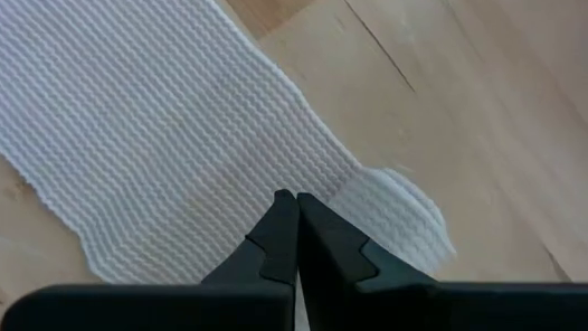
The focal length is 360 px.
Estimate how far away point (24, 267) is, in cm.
14.2
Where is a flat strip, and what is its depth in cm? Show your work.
Position in the image: (139, 94)
Opposite edges: (66, 225), (244, 35)
Size in pixels = sqrt((244 - 66)**2 + (225 - 35)**2) = 260 px
Real size ~ 10.4 cm
Depth = focal length * real size / size in pixels = 360 * 10.4 / 260 = 14.4 cm
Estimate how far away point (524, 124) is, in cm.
15.2
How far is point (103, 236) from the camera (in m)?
0.142
